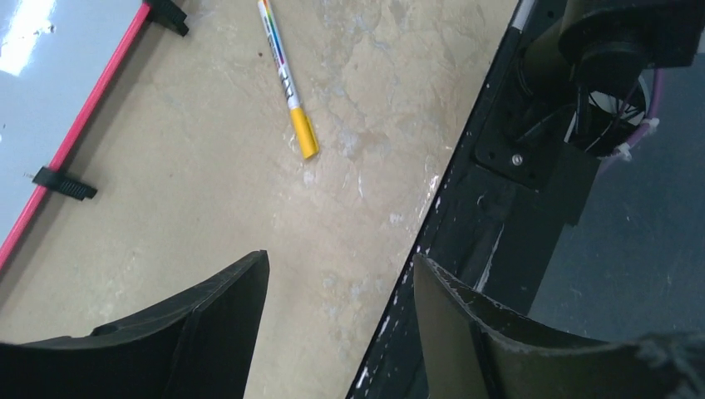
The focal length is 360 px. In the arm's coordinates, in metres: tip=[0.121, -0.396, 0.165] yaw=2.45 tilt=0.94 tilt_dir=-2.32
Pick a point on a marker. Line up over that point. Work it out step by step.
Marker: at (299, 120)
Going straight down, the gripper lands at: (331, 248)
Error right in the picture ≈ -0.028 m
Error up in the picture ≈ 0.104 m
Picture right, in the arm's axes = (cos(yaw), sin(yaw)) = (cos(2.45), sin(2.45)) = (-0.770, 0.638)
Picture up, in the arm's axes = (-sin(yaw), cos(yaw)) = (-0.638, -0.770)
Move = error right × picture right + error up × picture up = -0.028 × (-0.770, 0.638) + 0.104 × (-0.638, -0.770) = (-0.045, -0.098) m
New position = tip + move = (0.121, -0.396) + (-0.045, -0.098) = (0.076, -0.494) m
Distance to move = √((-0.045)² + (-0.098)²) = 0.108 m
Lined up already (within 0.02 m)? 0.108 ≥ 0.02, so no
